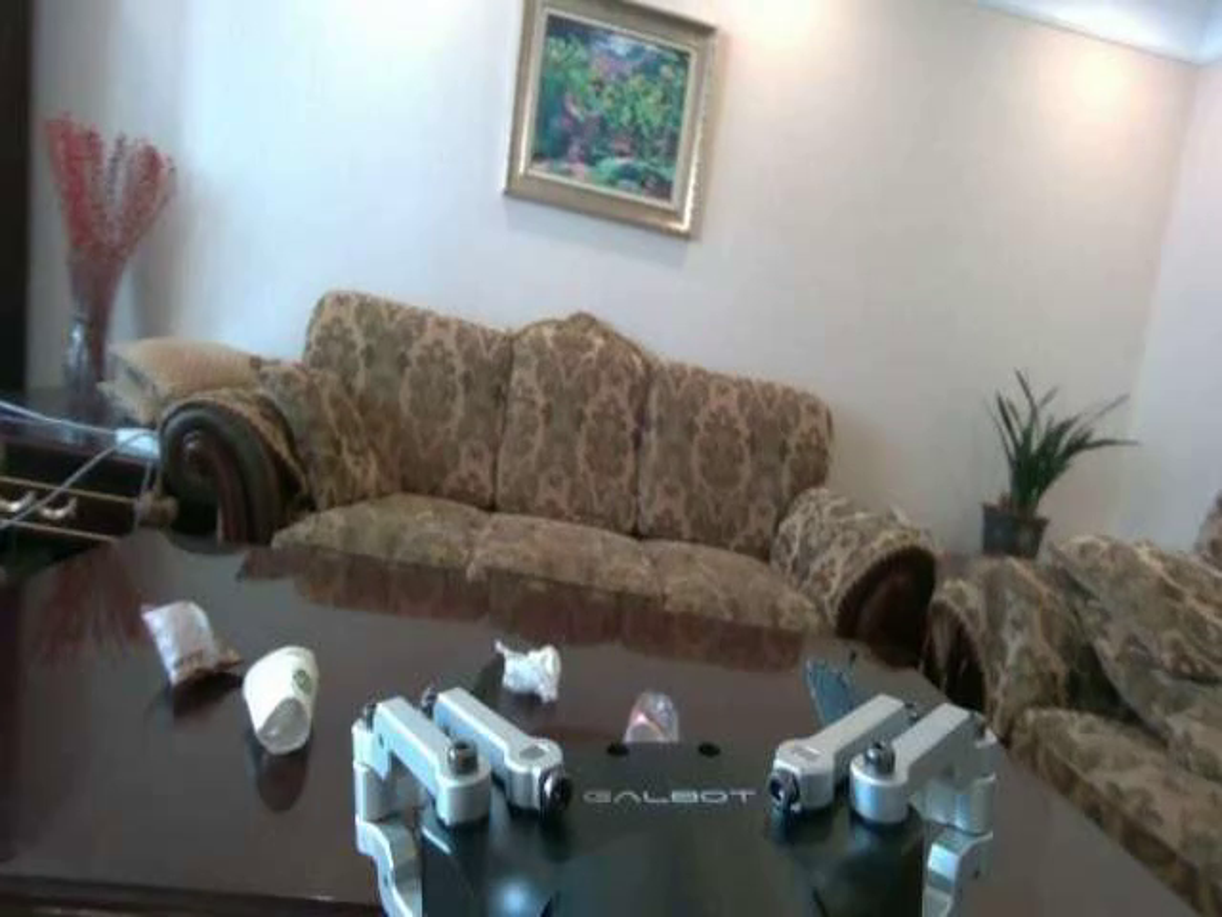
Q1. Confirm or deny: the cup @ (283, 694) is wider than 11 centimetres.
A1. nope

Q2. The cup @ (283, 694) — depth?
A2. Looks like 72.6 centimetres.

